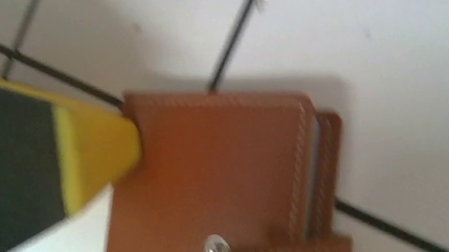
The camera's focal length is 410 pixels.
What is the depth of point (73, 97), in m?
0.177
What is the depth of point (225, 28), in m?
0.157
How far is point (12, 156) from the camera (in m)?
0.113
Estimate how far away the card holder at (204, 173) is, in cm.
14.3
